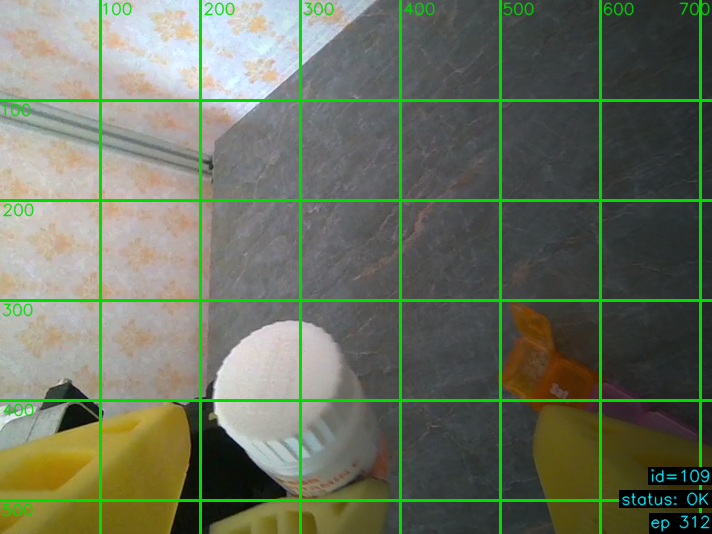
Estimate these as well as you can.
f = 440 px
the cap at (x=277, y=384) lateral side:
left
